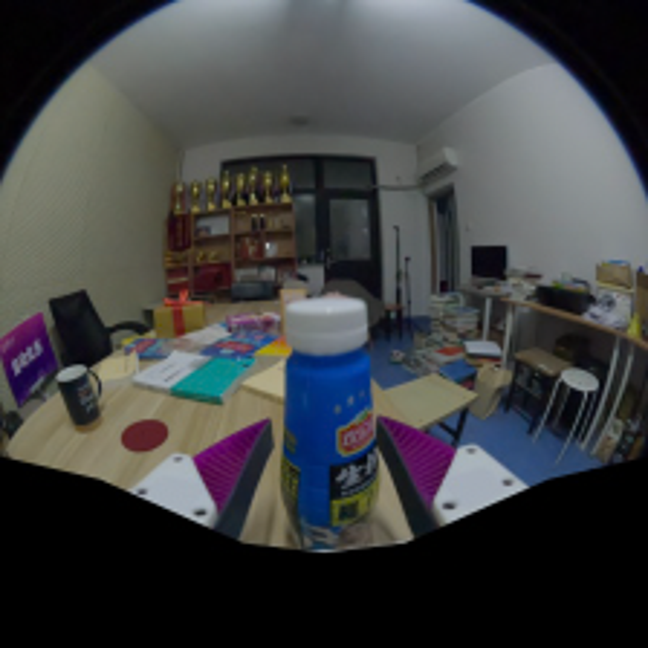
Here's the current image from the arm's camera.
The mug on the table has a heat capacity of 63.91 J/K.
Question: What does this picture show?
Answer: A gripper with purple fingers is around a bottle at a wooden table in a cluttered room.

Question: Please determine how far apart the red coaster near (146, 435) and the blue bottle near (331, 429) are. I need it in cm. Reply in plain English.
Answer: Somewhere around 36 cm.

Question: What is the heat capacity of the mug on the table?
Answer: 63.91 J/K

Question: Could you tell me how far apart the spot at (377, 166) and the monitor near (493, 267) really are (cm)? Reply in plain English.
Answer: roughly 240 cm

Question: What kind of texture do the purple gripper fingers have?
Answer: The purple fingers have a ribbed texture of raised parallel ridges.

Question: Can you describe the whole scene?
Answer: This is a wide, fisheye view of a cluttered office-like room, with a wooden table in front holding a mug, books and papers. Gold trophies line the top of a shelf unit at the back, beside a dark-framed door. On the right, a long desk is covered with assorted items, and more things are piled on the blue floor.

